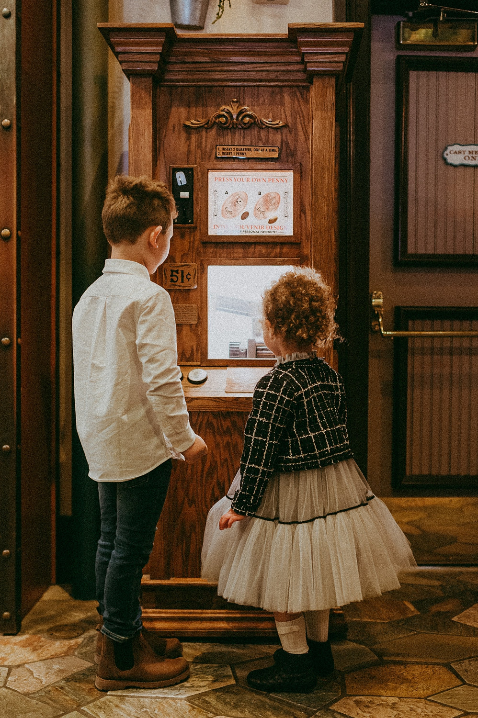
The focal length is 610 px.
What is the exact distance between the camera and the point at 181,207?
8.12 feet

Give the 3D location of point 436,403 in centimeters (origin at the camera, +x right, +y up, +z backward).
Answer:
(108, -25, -332)

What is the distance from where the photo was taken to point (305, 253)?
2.47 m

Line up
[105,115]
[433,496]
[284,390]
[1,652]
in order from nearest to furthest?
1. [284,390]
2. [1,652]
3. [105,115]
4. [433,496]

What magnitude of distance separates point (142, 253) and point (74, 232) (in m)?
0.97

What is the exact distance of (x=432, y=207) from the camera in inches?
128

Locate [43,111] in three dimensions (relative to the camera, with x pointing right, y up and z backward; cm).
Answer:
(-89, 113, -276)

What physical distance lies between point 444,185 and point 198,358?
174cm

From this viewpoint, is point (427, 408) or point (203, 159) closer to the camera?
point (203, 159)

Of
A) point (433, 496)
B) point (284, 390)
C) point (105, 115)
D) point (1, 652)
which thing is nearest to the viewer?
point (284, 390)

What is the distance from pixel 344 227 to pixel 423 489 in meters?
1.49

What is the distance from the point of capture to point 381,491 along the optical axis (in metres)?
3.35

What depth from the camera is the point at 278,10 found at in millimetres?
2986

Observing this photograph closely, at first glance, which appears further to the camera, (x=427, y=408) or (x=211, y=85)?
(x=427, y=408)

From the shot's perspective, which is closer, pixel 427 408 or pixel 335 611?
pixel 335 611

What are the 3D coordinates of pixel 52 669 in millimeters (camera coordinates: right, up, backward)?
(-671, -1117, -2180)

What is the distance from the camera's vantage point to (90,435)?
1.93 m

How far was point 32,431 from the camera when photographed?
267 centimetres

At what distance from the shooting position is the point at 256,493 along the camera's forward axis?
1.88 metres

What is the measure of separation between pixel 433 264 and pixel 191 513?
6.14 ft

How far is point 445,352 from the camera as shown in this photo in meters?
3.32

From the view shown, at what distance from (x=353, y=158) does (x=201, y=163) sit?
986mm

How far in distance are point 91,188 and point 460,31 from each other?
2120mm
